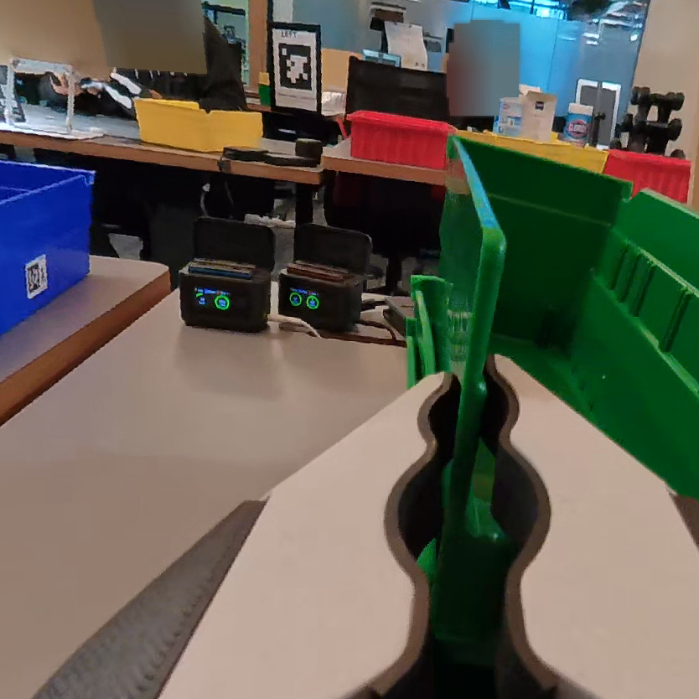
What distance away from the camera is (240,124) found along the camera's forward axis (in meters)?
2.030

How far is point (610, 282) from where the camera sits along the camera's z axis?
336mm

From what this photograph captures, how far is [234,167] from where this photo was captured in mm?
1825

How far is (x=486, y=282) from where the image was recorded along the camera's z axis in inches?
4.95
